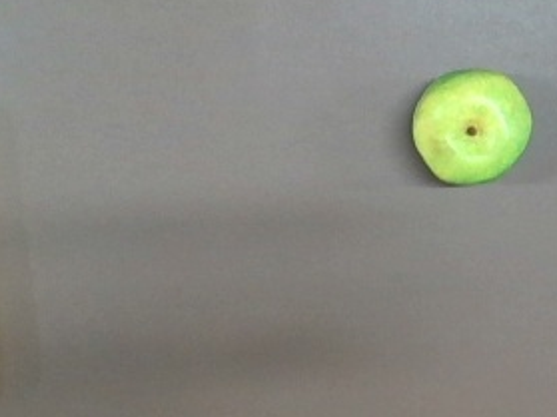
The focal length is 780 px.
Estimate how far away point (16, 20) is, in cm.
56.5
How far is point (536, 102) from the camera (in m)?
0.567
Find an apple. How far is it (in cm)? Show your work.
Position in the image: (470, 122)
Endpoints: (412, 127), (530, 127)
Size in pixels = 530 - 412 = 118 px
Physical size: about 7.9 cm
Distance from the camera = focal length * physical size / size in pixels = 780 * 7.9 / 118 = 52.2 cm
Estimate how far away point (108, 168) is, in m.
0.591
